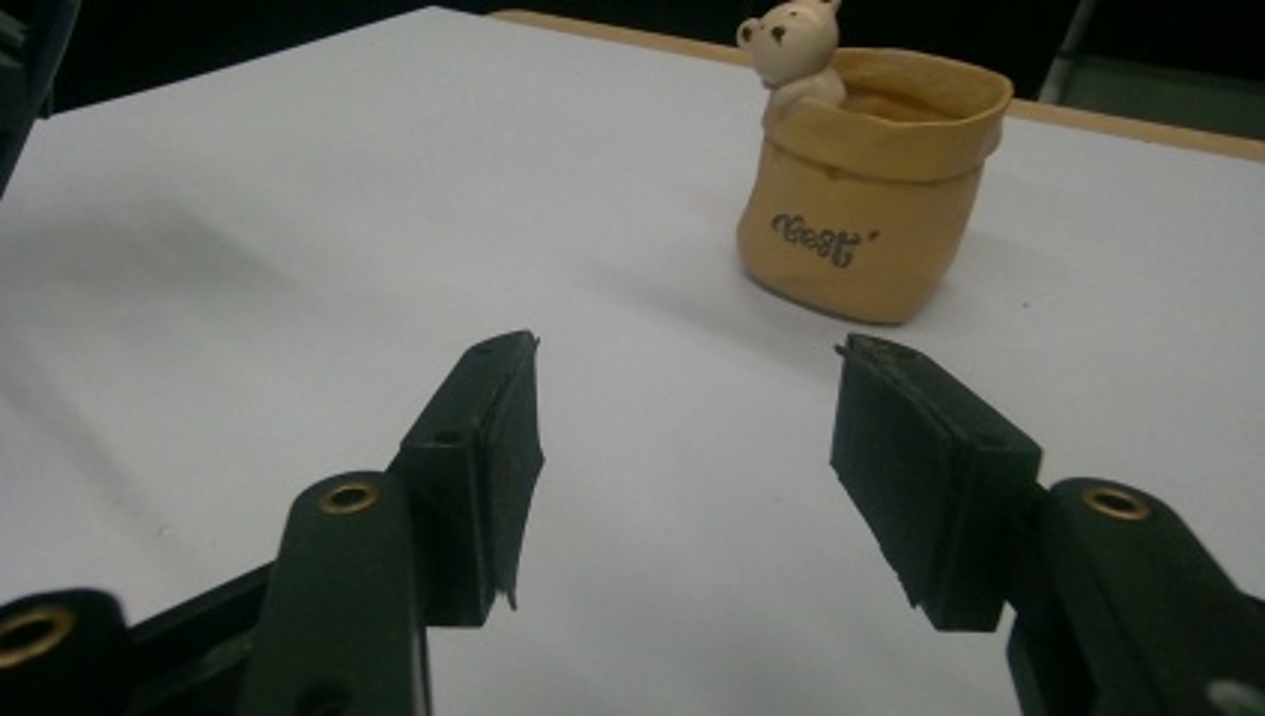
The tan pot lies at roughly 201 millimeters from the camera.
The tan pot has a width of 73 millimeters.
